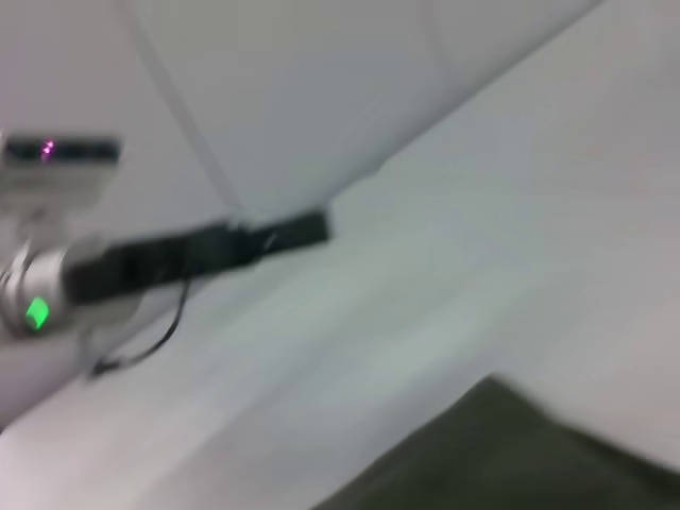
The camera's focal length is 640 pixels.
If I'm looking through this camera, how far away is the shirt at column 510, row 457? Tell me briefly.
Answer:
That's 37.1 cm.
Tell me: the surface at column 623, row 261 or the surface at column 387, row 224, which is nearer the camera? Tell me briefly.
Answer:
The surface at column 623, row 261 is nearer the lens.
Which is the more faraway one, the surface at column 148, row 162 or the surface at column 147, row 477? Tell me briefly.
Answer:
Probably the surface at column 148, row 162.
Checking: how far is the shirt at column 510, row 457 from the surface at column 623, row 261? Tell me briefly.
Answer:
The distance is about 19.8 cm.
